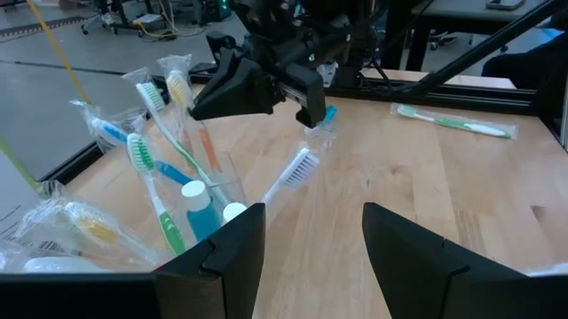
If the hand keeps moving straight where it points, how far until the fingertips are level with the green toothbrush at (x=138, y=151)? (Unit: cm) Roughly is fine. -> 10 cm.
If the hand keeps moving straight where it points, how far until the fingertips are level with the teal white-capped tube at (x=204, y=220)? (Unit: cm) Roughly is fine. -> 15 cm.
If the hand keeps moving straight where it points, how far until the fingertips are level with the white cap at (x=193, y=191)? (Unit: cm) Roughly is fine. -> 15 cm.
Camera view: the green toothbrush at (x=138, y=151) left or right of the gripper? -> Left.
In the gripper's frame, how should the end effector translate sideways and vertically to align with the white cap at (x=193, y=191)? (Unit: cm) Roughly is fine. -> 10 cm left, 6 cm down.
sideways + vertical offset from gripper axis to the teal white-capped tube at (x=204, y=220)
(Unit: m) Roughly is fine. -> 0.09 m left, 0.10 m down.
